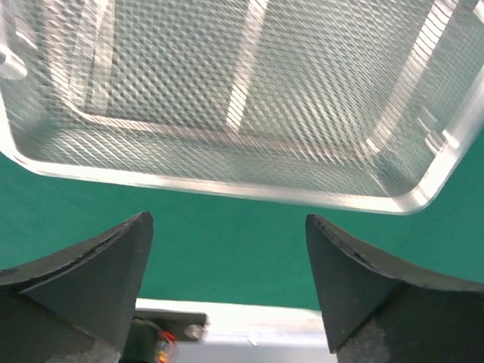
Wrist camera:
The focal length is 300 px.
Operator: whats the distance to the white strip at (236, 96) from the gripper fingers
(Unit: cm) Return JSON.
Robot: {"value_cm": 15.2}
